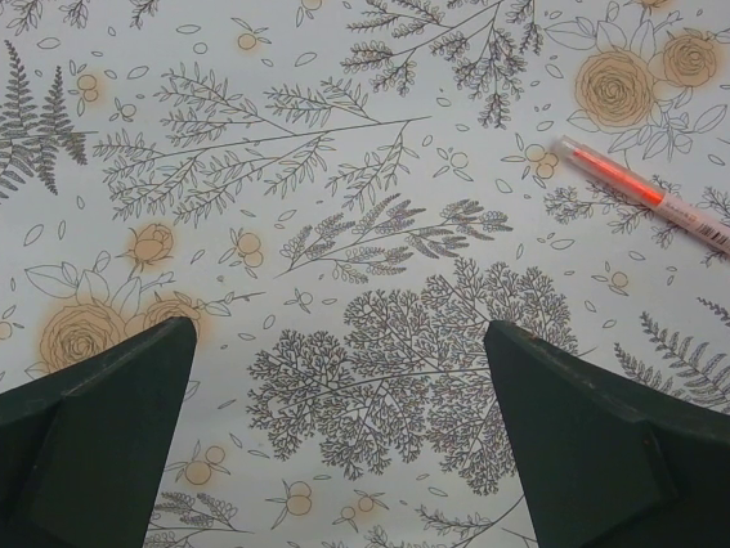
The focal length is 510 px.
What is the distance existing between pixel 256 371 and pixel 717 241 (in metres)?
0.222

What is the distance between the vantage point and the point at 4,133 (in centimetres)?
22.9

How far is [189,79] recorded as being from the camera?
0.774 feet

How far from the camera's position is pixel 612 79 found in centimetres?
24.9

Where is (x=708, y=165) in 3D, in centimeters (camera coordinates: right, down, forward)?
(16.7, -5.3, 24.9)

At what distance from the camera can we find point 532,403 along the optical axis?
0.117 metres

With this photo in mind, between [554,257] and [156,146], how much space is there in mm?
195

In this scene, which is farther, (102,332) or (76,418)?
(102,332)

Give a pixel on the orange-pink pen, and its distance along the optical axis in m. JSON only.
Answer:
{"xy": [663, 205], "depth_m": 0.237}

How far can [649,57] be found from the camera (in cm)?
25.1

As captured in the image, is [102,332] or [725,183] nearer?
[102,332]

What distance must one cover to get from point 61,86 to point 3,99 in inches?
1.10

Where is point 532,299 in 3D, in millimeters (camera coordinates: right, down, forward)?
(78, 12, 240)

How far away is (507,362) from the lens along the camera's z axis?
0.135 m

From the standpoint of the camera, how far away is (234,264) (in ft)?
0.762

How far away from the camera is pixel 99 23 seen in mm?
235

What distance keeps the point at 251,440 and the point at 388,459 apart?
6.3cm

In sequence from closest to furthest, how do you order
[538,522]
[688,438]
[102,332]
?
1. [688,438]
2. [538,522]
3. [102,332]
